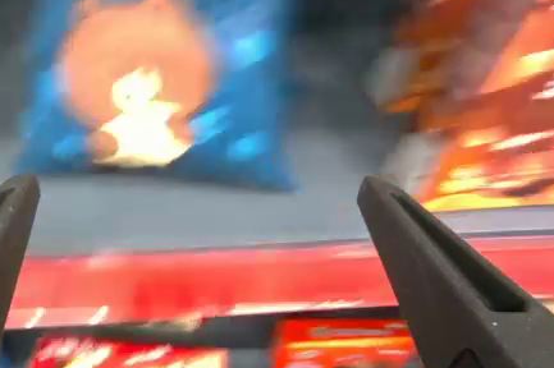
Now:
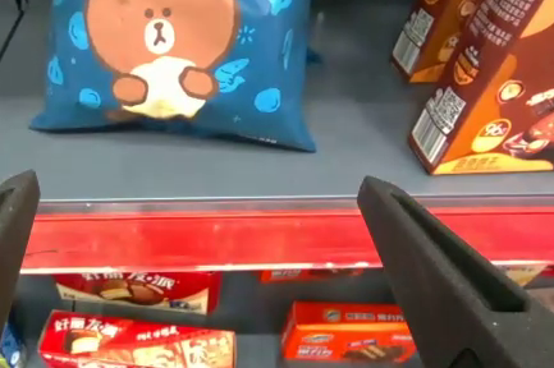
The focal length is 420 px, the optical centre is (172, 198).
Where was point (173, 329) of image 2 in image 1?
[161, 352]
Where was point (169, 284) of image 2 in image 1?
hidden
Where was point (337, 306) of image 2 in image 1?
[323, 322]
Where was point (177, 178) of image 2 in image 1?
[159, 220]
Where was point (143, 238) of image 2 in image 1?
[127, 278]
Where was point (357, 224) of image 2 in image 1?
[341, 265]
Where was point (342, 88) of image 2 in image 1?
[322, 120]
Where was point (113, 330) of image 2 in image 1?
[100, 355]
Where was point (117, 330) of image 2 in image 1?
[104, 355]
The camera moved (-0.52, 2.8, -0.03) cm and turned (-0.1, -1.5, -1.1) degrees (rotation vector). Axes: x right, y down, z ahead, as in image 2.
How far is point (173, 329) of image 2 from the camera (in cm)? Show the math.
In image 1: (161, 352)
Lens distortion: small
With the camera's turn undone = (161, 352) rotated by (0.1, 1.5, 1.1) degrees = (169, 351)
Parallax in y = 351 − 329 = 22 px
Pixels from centre = 351 − 198 = 153 px
Depth = (focal length × move down − pixels from centre × move ahead) ÷ parallax = (420 × 2.8 − 153 × (-0.03)) ÷ 22 = (1176 − (-4.59)) ÷ 22 = 1180.59 ÷ 22 = 53.7 cm
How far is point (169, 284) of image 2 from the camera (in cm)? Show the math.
In image 1: hidden, so can't triangulate
Estimated depth ≈ 61.6 cm
